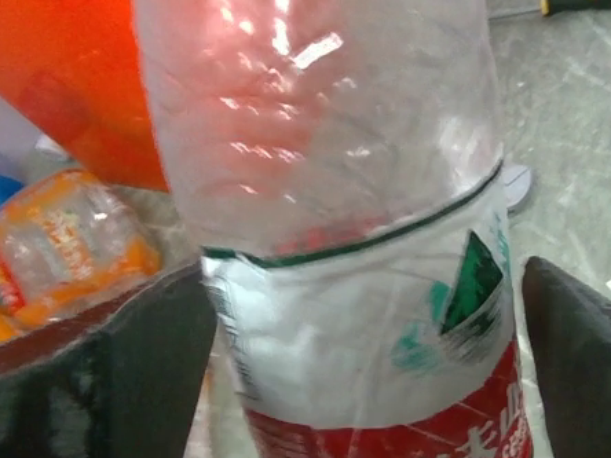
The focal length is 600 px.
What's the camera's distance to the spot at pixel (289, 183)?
9.8 cm

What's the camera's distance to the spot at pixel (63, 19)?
40.1 cm

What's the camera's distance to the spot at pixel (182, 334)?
12.6 cm

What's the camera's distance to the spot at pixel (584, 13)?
54.9 cm

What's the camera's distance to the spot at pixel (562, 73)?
51.9 cm

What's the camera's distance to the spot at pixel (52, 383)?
8.1 cm

